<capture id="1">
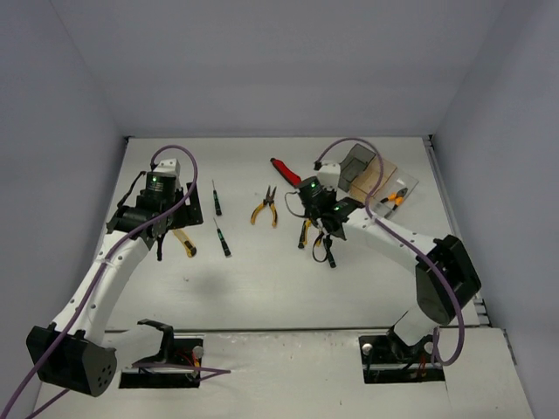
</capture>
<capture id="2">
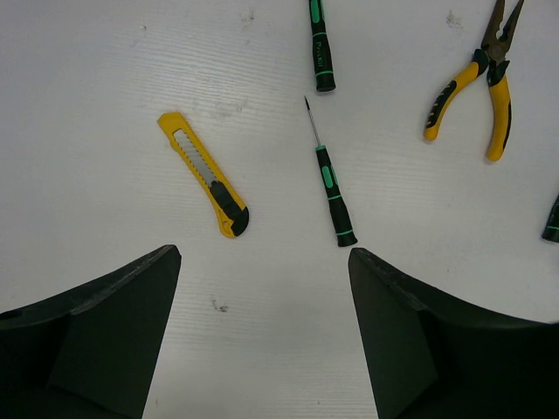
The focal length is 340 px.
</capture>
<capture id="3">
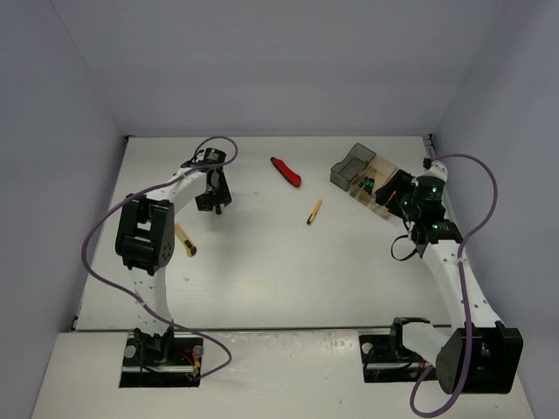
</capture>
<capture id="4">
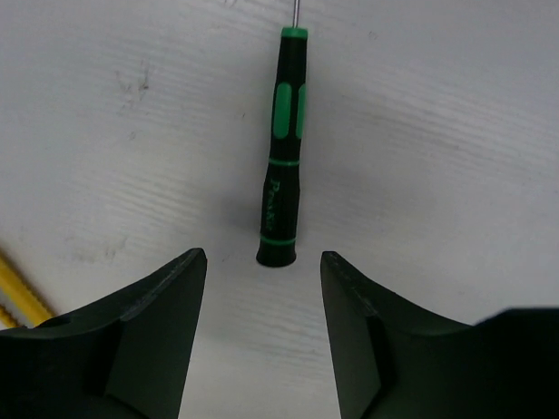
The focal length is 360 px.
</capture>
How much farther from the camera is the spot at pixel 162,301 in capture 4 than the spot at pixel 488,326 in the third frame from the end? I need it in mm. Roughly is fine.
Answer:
33
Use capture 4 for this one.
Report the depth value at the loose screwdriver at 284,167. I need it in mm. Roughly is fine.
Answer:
144
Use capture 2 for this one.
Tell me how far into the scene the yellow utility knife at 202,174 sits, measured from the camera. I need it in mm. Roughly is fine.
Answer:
313
